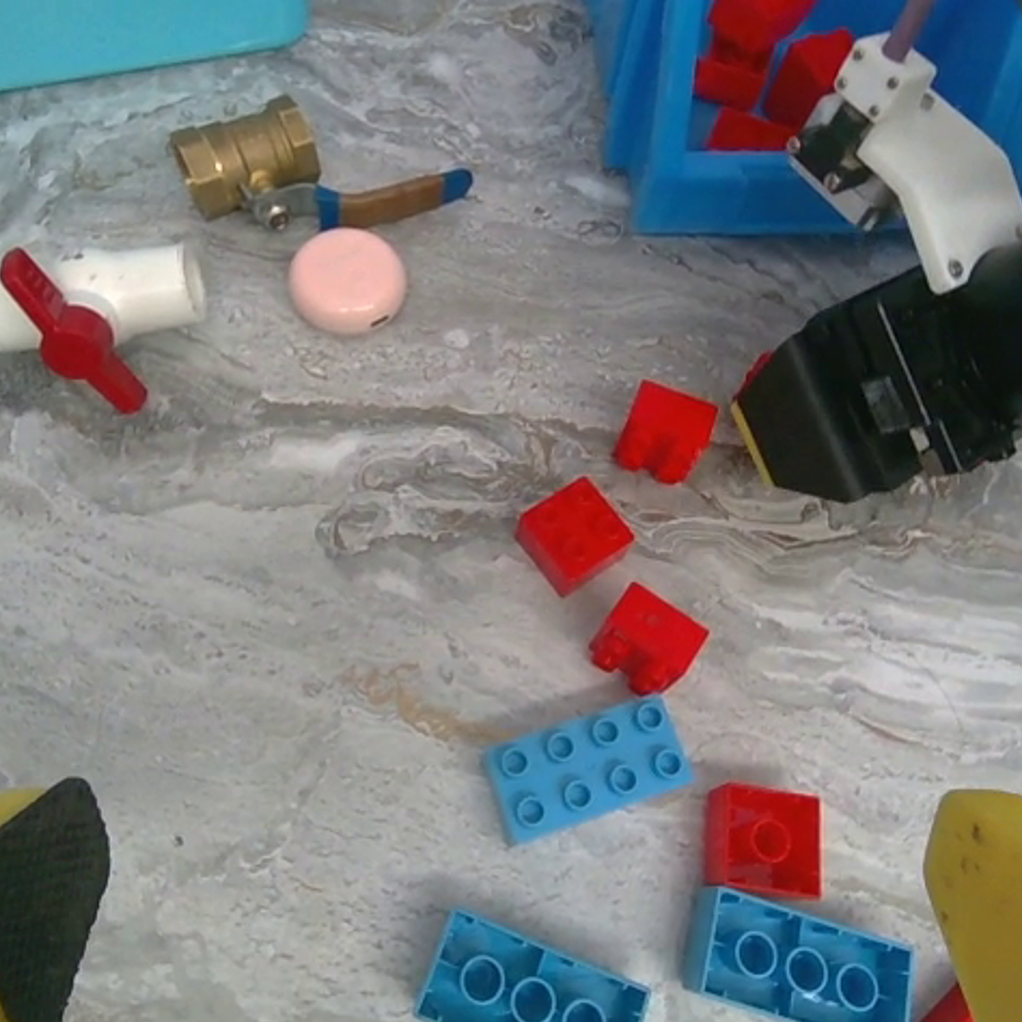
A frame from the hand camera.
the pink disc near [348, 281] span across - 4.8 centimetres
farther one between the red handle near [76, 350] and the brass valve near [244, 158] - the brass valve
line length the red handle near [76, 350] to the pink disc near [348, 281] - 10.9 centimetres
